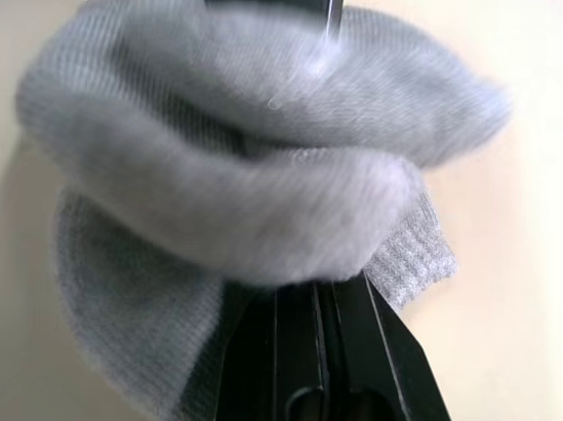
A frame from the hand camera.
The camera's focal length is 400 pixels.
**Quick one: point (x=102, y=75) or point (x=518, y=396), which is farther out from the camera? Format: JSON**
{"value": "point (x=518, y=396)"}

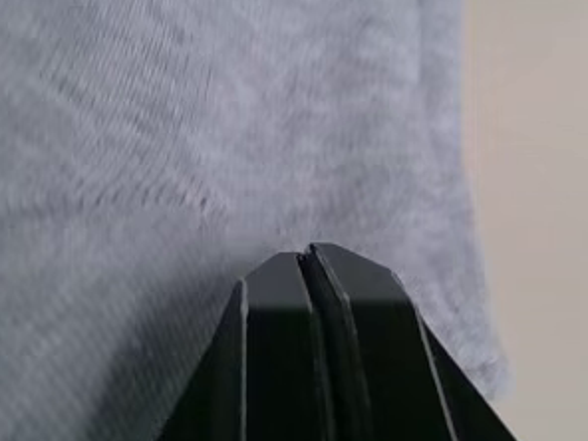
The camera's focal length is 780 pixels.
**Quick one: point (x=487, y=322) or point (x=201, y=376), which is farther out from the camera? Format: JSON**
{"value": "point (x=487, y=322)"}

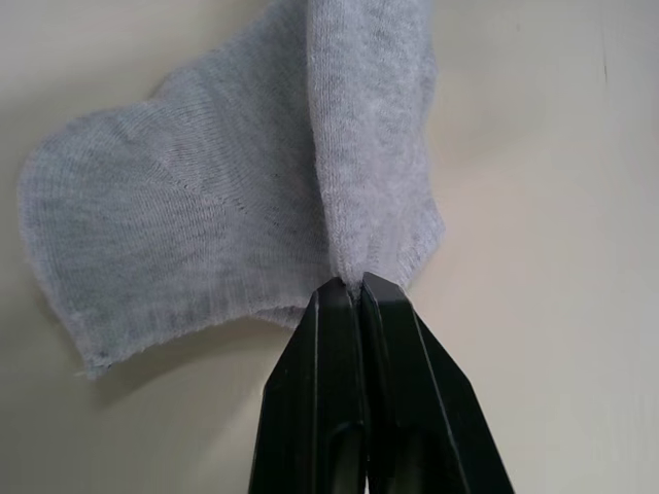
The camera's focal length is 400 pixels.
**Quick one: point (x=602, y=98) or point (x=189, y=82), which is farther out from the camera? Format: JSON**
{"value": "point (x=602, y=98)"}

